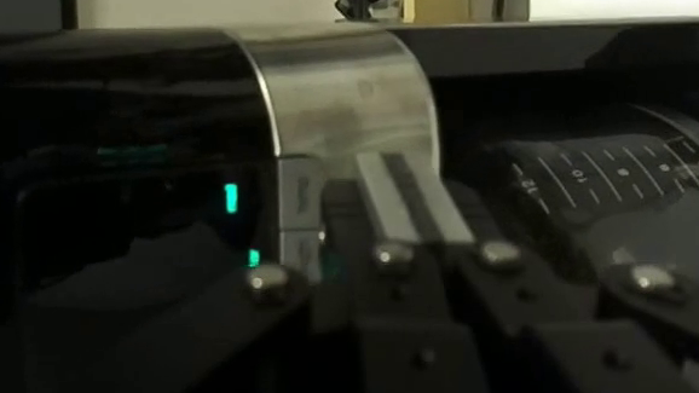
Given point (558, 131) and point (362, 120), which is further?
point (558, 131)

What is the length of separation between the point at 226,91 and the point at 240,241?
0.108 feet

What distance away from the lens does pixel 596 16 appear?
0.458 meters

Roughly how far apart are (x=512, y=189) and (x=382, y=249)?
167mm

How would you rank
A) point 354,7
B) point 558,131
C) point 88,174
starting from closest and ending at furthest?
point 88,174 → point 558,131 → point 354,7

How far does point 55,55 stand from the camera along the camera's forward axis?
180 millimetres

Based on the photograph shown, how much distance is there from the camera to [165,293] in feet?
0.601

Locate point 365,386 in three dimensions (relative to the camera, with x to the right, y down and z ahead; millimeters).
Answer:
(1, 20, 99)

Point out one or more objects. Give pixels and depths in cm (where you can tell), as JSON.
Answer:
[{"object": "metal band", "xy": [350, 88]}, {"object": "grey button", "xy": [299, 191], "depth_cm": 19.5}]

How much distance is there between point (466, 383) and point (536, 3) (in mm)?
417

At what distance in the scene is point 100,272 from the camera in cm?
17.6

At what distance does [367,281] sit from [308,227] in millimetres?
72

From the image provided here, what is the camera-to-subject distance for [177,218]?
183mm

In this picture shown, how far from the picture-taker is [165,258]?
0.598 ft

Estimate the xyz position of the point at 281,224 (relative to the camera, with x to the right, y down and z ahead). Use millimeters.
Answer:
(-15, 6, 194)

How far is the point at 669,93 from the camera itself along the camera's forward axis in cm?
35.0

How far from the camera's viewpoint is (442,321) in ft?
0.371

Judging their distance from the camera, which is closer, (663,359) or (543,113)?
(663,359)
